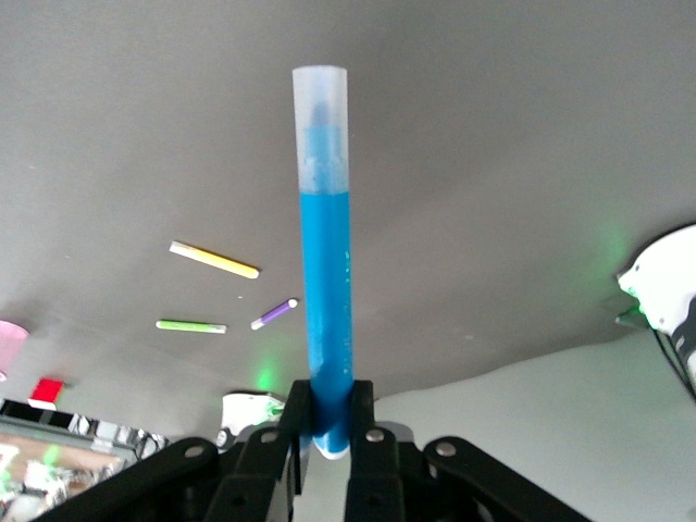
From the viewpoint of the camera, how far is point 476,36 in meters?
0.35

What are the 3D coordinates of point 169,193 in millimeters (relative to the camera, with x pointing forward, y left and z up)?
(530, 230, 88)

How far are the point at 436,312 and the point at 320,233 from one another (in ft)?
2.06

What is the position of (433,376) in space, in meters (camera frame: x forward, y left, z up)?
(0.973, -0.191, -0.264)

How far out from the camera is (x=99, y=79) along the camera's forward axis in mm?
407

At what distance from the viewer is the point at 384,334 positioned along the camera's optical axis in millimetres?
811

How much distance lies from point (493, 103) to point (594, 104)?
9.5 cm

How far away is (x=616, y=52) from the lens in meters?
0.36

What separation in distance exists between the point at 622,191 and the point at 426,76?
27.9 centimetres

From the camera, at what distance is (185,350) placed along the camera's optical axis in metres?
0.94

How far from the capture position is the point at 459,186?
49.2 cm

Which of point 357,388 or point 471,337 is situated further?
point 471,337

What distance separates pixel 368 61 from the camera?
1.236 ft

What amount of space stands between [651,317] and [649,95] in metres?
0.30

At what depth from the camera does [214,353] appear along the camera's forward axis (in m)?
0.94

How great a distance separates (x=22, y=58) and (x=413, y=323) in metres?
0.64

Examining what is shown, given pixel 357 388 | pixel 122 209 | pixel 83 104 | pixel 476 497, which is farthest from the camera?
pixel 122 209

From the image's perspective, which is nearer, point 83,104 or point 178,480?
point 178,480

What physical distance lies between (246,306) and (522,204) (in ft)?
1.60

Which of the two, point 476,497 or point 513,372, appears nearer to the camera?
point 476,497

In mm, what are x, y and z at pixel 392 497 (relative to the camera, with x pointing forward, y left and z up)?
(87, -9, -49)

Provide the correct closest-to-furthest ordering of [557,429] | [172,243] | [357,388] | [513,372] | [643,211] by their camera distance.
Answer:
[357,388], [643,211], [172,243], [557,429], [513,372]

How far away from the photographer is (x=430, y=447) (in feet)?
0.36
